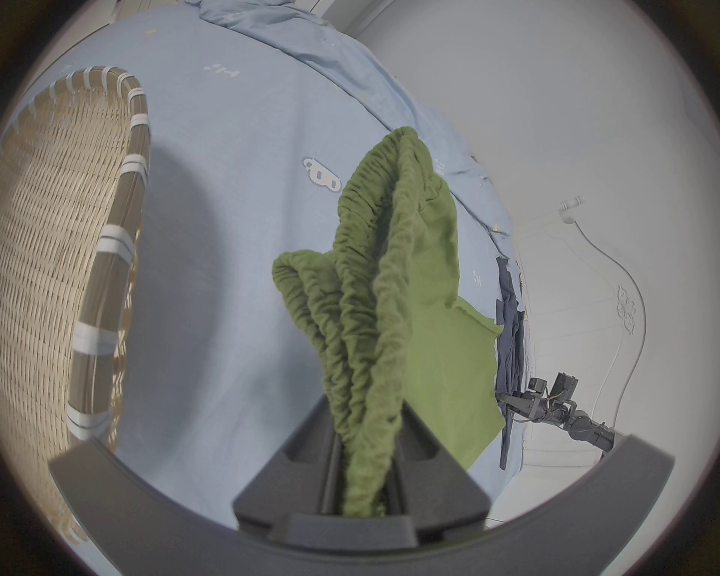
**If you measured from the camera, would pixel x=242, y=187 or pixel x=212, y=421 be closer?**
pixel x=212, y=421

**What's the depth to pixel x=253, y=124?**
15.2 cm

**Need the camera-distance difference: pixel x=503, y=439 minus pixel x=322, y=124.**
16.3 cm

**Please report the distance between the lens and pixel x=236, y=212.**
13.1 cm

